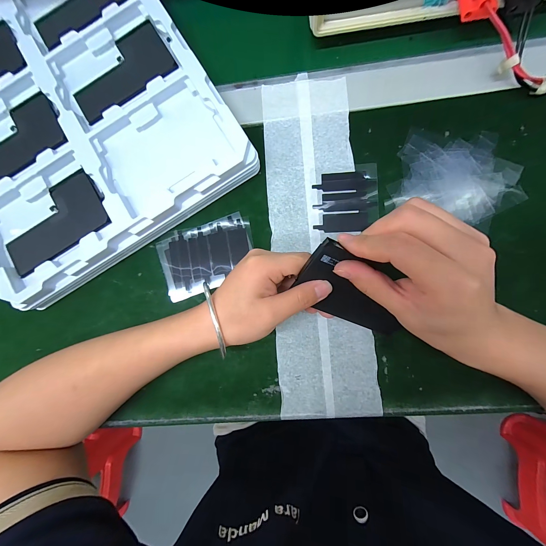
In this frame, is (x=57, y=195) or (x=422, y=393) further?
(x=57, y=195)

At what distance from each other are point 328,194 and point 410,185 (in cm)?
8.0

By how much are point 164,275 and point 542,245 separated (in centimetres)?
36.3

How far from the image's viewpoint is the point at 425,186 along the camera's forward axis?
24.0 centimetres

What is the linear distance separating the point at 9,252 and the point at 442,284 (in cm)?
38.1

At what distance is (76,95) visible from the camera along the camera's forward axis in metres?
0.26

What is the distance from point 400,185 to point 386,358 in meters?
0.17

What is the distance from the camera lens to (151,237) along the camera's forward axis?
0.25m

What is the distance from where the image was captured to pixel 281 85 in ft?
0.86

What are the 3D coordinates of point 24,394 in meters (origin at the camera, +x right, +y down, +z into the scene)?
(-0.192, 0.094, 0.189)

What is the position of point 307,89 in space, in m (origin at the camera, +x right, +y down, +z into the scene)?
(0.036, -0.192, 0.256)

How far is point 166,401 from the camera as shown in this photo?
0.24m

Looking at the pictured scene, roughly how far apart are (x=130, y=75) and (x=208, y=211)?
16.2 cm

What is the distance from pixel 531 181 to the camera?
0.755 ft

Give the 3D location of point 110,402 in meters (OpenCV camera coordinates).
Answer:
(-0.133, 0.106, 0.201)

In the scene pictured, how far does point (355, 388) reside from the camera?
22.9cm

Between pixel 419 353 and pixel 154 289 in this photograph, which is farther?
pixel 154 289

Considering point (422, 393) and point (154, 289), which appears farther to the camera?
point (154, 289)

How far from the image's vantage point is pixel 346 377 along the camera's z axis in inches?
9.08

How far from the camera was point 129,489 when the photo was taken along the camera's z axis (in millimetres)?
936

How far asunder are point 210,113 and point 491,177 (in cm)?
27.8
